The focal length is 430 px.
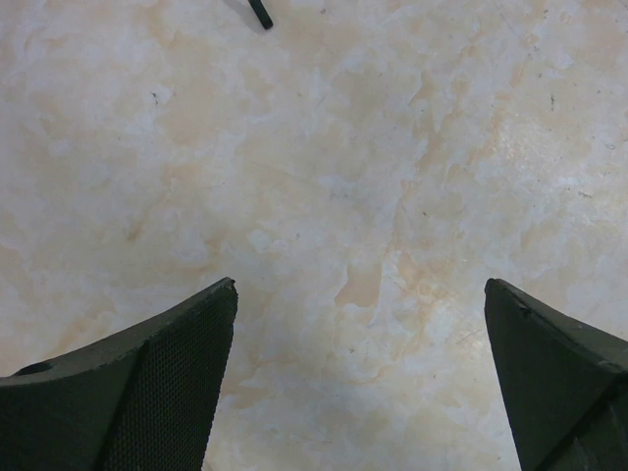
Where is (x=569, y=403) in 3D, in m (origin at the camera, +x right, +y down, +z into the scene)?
(0.053, 0.035, 0.083)

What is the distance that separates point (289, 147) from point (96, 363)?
9.64 inches

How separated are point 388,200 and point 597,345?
0.712 ft

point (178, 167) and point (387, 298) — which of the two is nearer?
point (387, 298)

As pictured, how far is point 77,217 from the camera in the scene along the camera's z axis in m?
0.331

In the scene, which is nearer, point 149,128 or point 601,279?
point 601,279

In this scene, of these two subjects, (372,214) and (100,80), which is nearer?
(372,214)

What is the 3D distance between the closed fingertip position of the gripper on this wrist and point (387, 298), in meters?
0.155

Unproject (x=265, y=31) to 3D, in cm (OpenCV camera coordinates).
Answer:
(-3.4, -14.8, 31.3)

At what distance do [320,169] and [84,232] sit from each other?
0.589ft

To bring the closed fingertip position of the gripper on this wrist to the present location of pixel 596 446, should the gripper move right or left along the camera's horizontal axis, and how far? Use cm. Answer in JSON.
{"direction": "right", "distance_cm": 3.6}

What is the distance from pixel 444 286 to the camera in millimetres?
292

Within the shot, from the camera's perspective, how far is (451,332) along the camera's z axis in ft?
0.953

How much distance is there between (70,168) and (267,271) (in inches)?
6.53

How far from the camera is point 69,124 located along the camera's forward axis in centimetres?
33.3

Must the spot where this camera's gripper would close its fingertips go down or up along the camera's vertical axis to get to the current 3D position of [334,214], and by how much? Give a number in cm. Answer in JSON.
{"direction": "up", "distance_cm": 3.4}

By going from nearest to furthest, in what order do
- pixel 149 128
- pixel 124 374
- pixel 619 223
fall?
pixel 124 374 < pixel 619 223 < pixel 149 128

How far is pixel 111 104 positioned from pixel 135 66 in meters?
0.034

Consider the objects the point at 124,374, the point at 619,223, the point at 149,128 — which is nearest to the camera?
the point at 124,374

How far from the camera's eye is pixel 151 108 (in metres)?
0.324

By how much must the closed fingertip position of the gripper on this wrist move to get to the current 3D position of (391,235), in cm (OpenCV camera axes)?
(3.8, -2.0, 15.0)

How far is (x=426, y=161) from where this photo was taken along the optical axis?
295mm

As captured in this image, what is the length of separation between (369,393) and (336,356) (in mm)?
35

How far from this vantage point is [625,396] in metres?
0.065

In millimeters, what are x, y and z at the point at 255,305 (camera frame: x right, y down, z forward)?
(-41, 50, 311)

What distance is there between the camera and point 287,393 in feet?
1.005

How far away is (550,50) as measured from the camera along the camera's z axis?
284 mm
